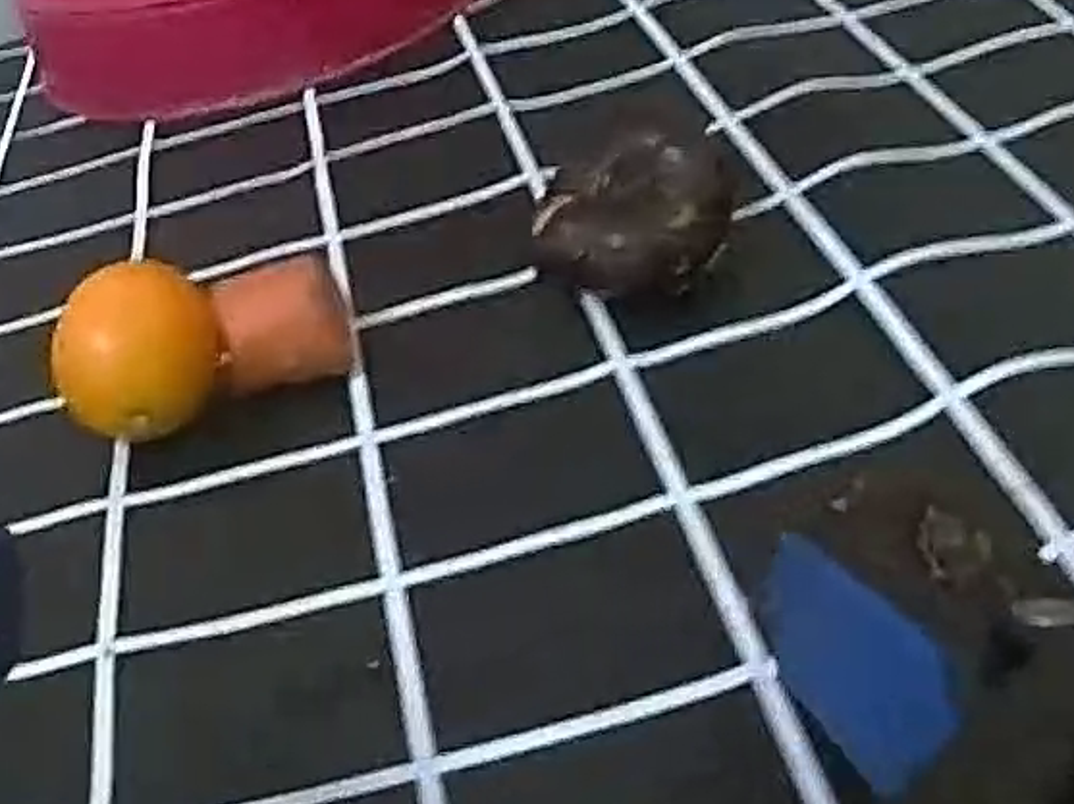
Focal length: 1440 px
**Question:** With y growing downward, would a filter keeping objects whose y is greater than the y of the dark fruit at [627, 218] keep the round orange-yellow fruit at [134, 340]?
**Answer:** yes

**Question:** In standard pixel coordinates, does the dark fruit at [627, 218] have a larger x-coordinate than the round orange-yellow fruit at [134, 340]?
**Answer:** yes

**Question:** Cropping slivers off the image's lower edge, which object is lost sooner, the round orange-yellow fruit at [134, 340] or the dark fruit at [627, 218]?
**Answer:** the round orange-yellow fruit

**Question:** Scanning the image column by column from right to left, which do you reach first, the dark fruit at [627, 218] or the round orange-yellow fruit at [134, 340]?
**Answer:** the dark fruit

